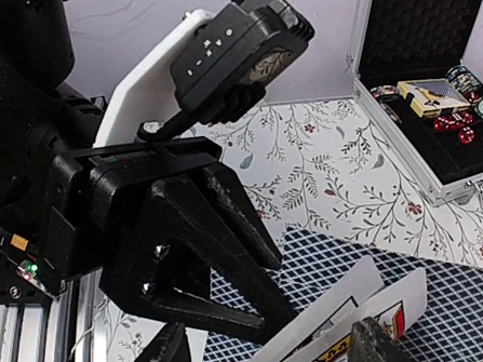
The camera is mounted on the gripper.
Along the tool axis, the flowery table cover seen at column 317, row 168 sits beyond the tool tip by 12 inches.
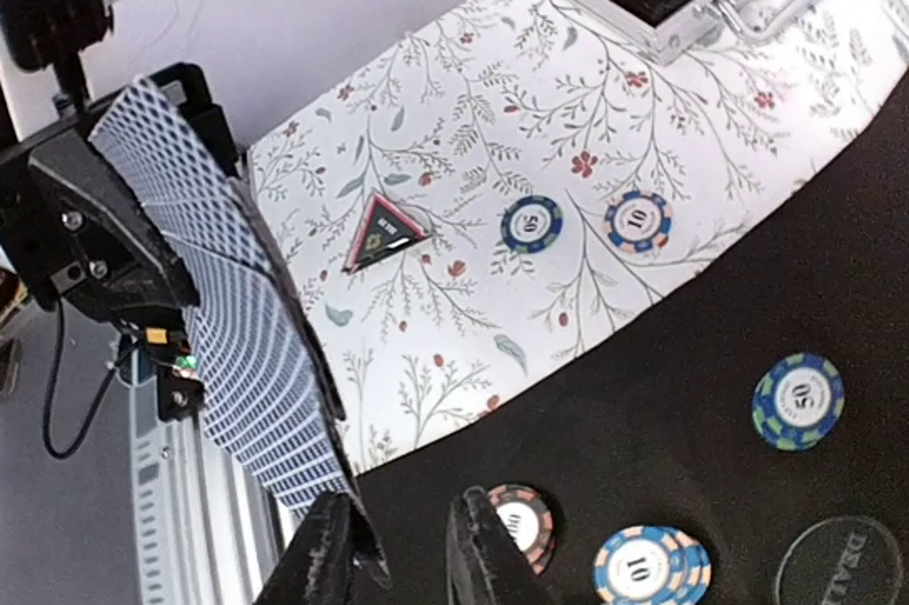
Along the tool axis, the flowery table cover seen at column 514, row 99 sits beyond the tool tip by 13 inches.
